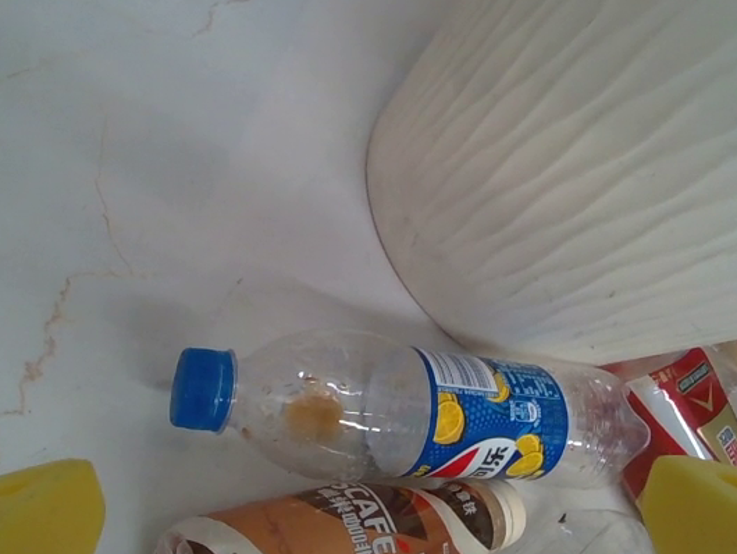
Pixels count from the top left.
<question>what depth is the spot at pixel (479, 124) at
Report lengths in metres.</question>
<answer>Around 0.237 m</answer>
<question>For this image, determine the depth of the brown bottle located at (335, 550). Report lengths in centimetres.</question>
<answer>Around 18.3 cm</answer>
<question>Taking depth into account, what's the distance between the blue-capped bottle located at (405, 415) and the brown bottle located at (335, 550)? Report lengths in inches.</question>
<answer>Around 2.2 in</answer>
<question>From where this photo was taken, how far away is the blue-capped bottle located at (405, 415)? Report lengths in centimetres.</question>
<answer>Around 21.5 cm</answer>
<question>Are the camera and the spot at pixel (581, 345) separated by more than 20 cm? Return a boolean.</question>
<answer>True</answer>
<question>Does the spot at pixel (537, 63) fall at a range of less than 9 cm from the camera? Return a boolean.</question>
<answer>False</answer>
